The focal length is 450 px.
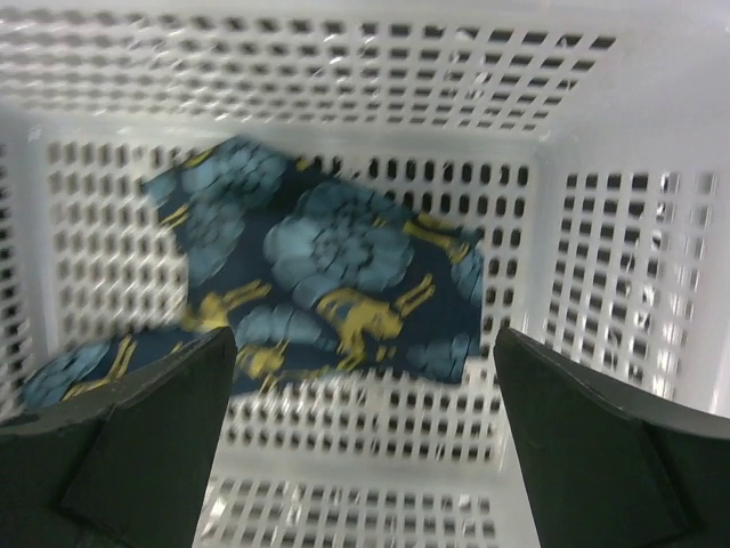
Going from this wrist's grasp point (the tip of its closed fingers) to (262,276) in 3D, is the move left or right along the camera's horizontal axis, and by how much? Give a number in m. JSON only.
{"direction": "left", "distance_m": 0.045}

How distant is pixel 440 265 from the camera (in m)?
0.19

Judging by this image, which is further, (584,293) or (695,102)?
(584,293)

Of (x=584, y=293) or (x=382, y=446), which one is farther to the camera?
(x=382, y=446)

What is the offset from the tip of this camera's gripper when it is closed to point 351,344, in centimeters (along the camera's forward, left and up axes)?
(4.4, 0.6, -0.9)

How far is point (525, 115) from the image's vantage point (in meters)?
0.20

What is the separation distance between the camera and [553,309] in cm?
22.7

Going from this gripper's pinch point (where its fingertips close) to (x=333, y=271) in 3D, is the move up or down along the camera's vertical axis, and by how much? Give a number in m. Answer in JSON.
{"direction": "up", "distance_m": 0.023}

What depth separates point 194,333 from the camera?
0.21 m

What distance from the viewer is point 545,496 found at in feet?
0.35

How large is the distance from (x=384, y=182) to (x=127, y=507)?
182mm

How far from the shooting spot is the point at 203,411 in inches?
4.71

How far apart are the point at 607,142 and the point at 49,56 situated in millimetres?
226

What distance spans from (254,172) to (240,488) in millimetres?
175

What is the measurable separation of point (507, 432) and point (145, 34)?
25.5 cm

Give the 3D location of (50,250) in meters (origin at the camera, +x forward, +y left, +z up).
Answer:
(0.245, 0.176, 0.016)

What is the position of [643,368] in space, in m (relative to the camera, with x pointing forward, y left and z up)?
(0.175, -0.108, -0.035)

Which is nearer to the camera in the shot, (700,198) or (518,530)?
(700,198)

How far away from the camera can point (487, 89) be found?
17.3 cm

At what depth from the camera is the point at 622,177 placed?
18.2 centimetres

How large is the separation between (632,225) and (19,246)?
298 millimetres

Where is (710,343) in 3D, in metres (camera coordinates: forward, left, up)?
(0.149, -0.115, -0.022)

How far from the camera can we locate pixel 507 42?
0.14 metres

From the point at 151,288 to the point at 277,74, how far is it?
144 mm

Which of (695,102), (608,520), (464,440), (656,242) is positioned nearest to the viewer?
(608,520)

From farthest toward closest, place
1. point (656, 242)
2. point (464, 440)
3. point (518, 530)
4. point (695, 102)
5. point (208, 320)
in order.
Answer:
point (464, 440) → point (518, 530) → point (208, 320) → point (656, 242) → point (695, 102)

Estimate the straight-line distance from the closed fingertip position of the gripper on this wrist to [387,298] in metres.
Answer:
0.04
